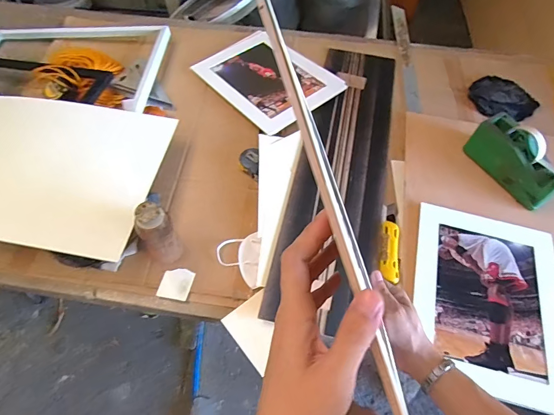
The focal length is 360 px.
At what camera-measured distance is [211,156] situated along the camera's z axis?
86.5cm

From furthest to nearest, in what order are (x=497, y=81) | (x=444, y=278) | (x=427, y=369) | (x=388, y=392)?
(x=497, y=81), (x=444, y=278), (x=427, y=369), (x=388, y=392)

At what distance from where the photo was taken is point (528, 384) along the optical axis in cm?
59.8

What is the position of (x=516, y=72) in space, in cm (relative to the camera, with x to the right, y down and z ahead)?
(67.7, -38.4, 103.4)

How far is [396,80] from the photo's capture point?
1.008m

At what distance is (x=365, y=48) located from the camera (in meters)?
1.062

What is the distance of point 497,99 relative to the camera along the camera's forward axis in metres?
0.948

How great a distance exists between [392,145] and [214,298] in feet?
1.773

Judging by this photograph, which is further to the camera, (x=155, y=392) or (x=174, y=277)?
(x=155, y=392)

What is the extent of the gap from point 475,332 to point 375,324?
52.2 centimetres

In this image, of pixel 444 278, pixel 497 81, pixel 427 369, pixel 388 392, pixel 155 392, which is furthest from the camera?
pixel 155 392

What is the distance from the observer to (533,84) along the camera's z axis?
3.296 feet

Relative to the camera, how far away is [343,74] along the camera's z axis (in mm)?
992

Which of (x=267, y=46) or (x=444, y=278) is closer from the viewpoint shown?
(x=444, y=278)

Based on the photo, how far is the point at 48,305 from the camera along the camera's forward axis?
1.415 m

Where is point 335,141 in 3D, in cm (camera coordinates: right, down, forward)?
(14.0, -15.9, 87.5)

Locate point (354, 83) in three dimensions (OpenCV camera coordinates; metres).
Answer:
(0.207, -0.333, 0.975)

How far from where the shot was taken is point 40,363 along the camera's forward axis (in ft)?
4.295

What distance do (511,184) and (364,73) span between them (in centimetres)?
47.0

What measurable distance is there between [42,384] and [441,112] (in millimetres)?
1551

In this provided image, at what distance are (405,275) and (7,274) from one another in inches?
30.37

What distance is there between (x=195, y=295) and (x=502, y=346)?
54.7cm

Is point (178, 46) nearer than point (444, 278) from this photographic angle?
No
